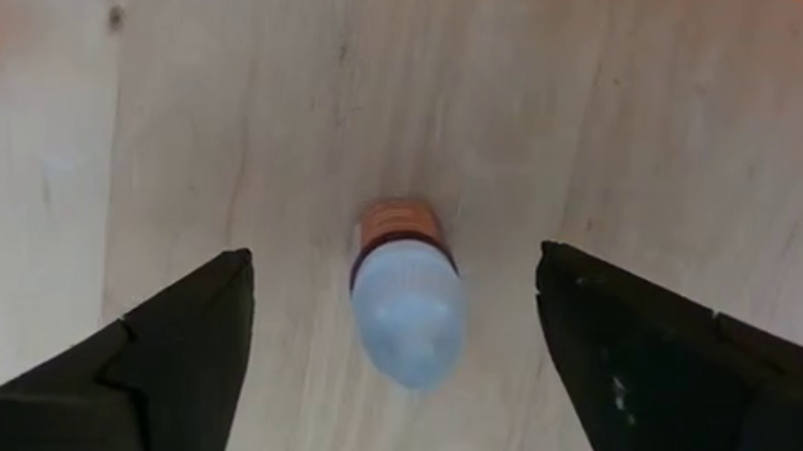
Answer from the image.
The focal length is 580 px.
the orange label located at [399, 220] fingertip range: 8 mm.
